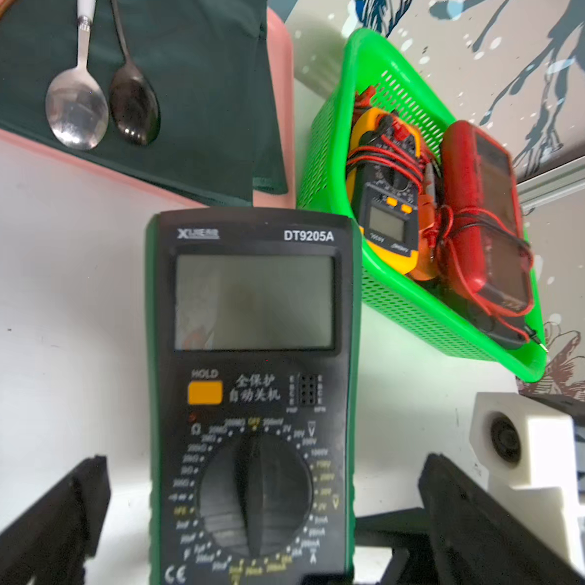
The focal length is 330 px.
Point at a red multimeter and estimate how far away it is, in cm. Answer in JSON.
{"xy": [484, 263], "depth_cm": 28.3}
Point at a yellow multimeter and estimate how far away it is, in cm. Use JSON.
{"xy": [385, 172], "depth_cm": 29.3}
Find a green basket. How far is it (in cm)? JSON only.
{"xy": [375, 63], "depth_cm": 34.5}
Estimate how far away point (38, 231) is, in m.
0.206
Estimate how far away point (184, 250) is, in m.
0.099
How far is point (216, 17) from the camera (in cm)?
32.7
